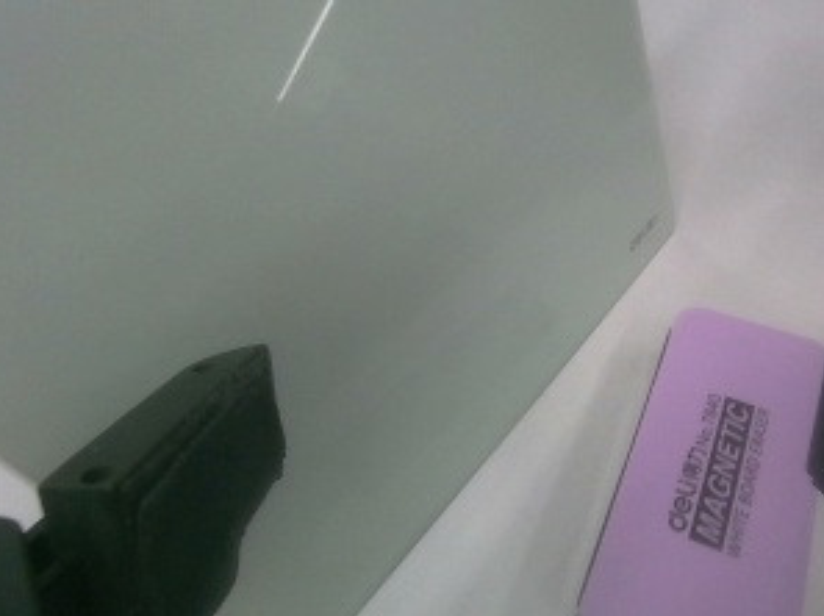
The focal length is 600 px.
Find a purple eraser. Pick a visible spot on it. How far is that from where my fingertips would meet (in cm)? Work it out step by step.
Where the fingertips would meet: pixel (534, 373), depth ≈ 11.4 cm
Purple eraser: pixel (692, 595), depth ≈ 15.1 cm
Ahead = object depth - fingertip depth = 15.1 - 11.4 = 3.7 cm
Right of the fingertips ≈ 4.3 cm
Down from the fingertips ≈ 5.9 cm
Distance = sqrt(ahead^2 + right^2 + down^2) = sqrt(3.7^2 + 4.3^2 + 5.9^2) = 8.2 cm
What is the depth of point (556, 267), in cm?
20.6
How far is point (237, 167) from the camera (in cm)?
12.0
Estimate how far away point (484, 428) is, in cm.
19.9
